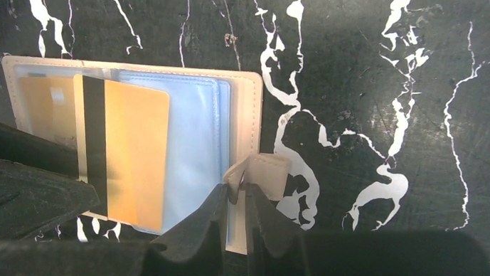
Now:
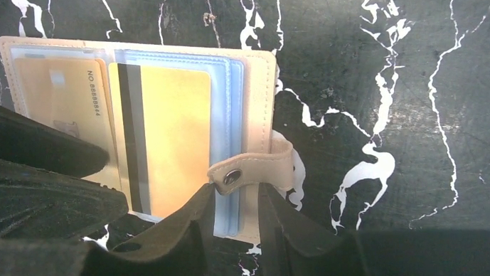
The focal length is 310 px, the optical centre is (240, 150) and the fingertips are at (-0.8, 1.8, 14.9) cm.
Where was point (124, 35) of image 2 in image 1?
[144, 52]
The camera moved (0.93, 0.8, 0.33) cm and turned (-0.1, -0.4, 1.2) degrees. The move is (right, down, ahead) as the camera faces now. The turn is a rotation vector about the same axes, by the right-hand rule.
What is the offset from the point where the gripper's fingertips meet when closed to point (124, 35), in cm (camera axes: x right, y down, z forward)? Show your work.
Match in image 1: (144, 52)
Lens distortion: small
Corrected for the turn = (144, 52) rotated by (0.1, 0.4, -1.2) degrees = (144, 54)
Shift in x = 144 - 124 = 20 px
Pixels from centre = 144 - 240 = -96 px
Depth = (focal length * move right - pixels from centre * move ahead) / shift = (310 * 0.93 - (-96) * 0.33) / 20 = (288.3 - (-31.68)) / 20 = 319.98 / 20 = 16.0 cm
Right of the camera = (x - centre x) * depth / focal length = (124 - 240) * 16.0 / 310 = -6.0 cm
Down from the camera = (y - centre y) * depth / focal length = (35 - 150) * 16.0 / 310 = -5.9 cm
From the fingertips = (right, down, depth) - fingertips = (-6.0, -5.9, 16.0) - (-0.8, 1.8, 14.9) = (-5.2, -7.7, 1.1) cm
Between the fingers? no
